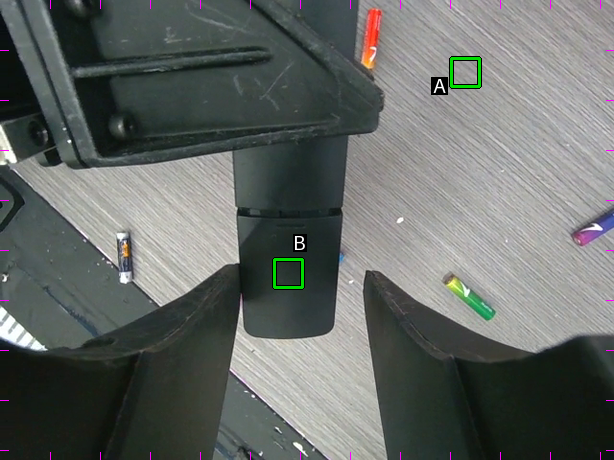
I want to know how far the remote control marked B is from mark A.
about 8.9 inches
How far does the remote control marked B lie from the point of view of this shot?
about 5.4 inches
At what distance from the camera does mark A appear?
about 10.8 inches
